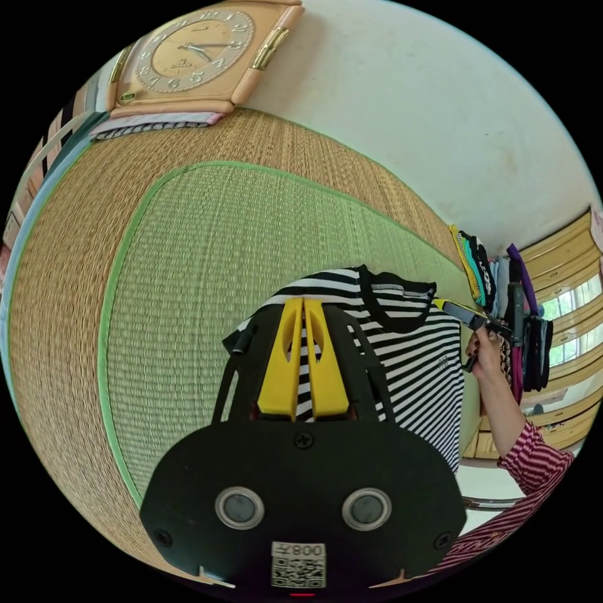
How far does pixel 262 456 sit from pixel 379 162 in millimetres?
677

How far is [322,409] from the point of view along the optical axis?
6.1cm

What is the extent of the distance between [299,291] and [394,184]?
524 mm

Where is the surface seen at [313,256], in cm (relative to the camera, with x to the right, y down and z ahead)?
(0.9, -6.4, 21.7)

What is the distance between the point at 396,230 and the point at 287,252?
0.936 feet

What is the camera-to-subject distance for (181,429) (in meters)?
0.109

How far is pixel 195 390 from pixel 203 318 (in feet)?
0.214

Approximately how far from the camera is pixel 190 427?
114 millimetres

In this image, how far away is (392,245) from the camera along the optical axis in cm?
31.4

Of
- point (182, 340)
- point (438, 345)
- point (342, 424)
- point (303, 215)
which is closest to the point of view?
point (342, 424)

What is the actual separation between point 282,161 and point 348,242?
18.3 cm

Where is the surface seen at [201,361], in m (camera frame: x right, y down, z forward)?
(-0.091, 0.048, 0.135)

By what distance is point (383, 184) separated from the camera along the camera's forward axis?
0.384 meters

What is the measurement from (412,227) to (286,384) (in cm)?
50.3

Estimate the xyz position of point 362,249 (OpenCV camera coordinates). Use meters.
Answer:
(0.090, -0.092, 0.264)

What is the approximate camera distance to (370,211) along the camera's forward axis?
1.013ft

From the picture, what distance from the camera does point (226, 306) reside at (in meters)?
0.157

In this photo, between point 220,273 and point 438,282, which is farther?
point 438,282

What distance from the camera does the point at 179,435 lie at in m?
0.106

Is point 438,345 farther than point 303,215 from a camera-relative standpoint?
Yes

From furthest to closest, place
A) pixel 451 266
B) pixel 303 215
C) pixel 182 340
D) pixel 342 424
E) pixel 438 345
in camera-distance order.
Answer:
pixel 451 266 → pixel 438 345 → pixel 303 215 → pixel 182 340 → pixel 342 424

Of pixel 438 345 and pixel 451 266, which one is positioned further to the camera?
pixel 451 266

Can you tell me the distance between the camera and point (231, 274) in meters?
0.166
